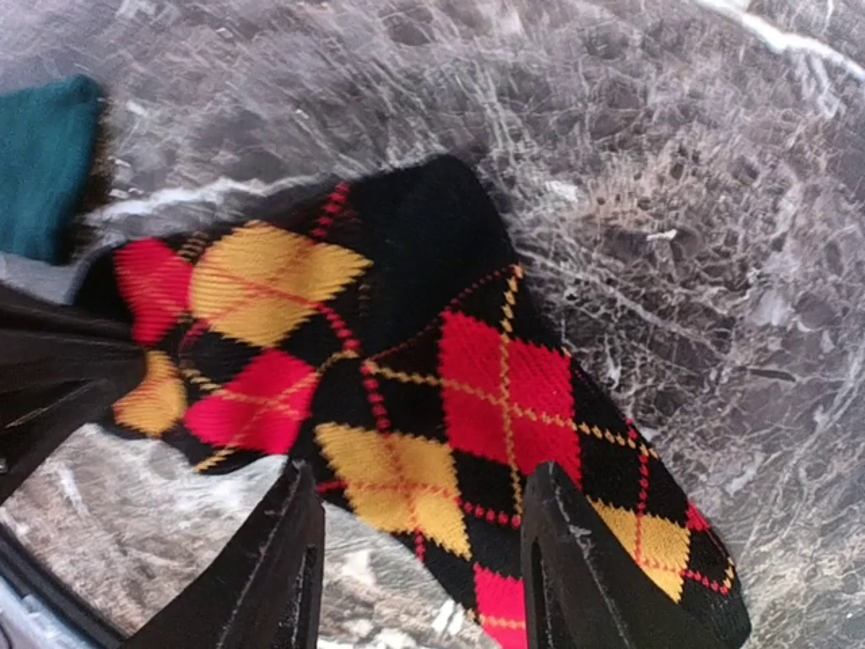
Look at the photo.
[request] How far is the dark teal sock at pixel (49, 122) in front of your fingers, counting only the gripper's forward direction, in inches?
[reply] 4.6 in
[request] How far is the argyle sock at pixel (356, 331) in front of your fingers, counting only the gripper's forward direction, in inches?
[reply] 2.0 in
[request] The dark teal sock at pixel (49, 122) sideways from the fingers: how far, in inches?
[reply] 6.4 in left
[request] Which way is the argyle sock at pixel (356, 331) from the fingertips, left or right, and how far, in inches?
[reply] 0.7 in left
